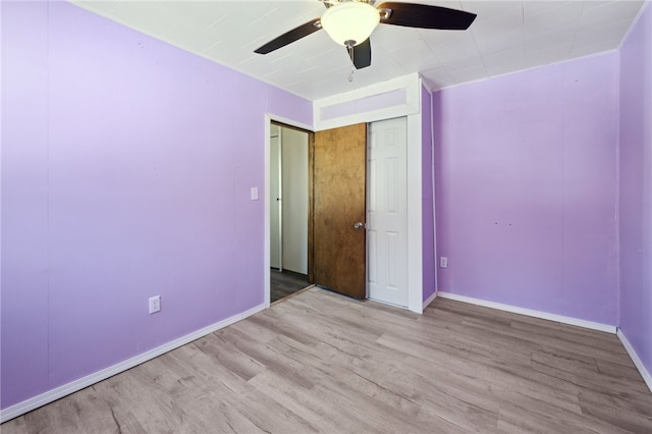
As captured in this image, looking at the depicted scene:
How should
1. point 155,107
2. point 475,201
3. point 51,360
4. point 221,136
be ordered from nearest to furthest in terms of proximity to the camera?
point 51,360, point 155,107, point 221,136, point 475,201

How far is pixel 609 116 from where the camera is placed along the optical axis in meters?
2.31

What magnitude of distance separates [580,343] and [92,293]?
3.65m

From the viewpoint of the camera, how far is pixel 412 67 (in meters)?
2.58

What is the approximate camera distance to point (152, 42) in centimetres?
203

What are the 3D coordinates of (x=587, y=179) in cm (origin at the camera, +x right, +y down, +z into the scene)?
(233, -33, 240)

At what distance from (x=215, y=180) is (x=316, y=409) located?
1.92m

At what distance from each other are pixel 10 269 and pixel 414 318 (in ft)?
9.69

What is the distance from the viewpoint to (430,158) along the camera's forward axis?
121 inches

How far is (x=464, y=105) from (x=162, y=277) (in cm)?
339

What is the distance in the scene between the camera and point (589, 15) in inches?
72.3

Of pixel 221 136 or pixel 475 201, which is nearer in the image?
pixel 221 136

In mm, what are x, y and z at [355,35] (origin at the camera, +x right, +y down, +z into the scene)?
(143, -896, 1332)

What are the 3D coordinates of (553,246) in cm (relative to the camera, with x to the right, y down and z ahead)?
(216, 28, 257)

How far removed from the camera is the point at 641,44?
1.86 m

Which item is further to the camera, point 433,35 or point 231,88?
point 231,88

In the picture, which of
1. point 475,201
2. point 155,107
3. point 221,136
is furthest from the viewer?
point 475,201

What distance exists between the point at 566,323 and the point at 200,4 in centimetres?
392

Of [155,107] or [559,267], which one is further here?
[559,267]

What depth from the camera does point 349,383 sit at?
69.0 inches

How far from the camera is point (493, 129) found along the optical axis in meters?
2.83

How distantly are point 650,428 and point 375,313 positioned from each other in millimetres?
1837

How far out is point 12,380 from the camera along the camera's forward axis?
1485mm
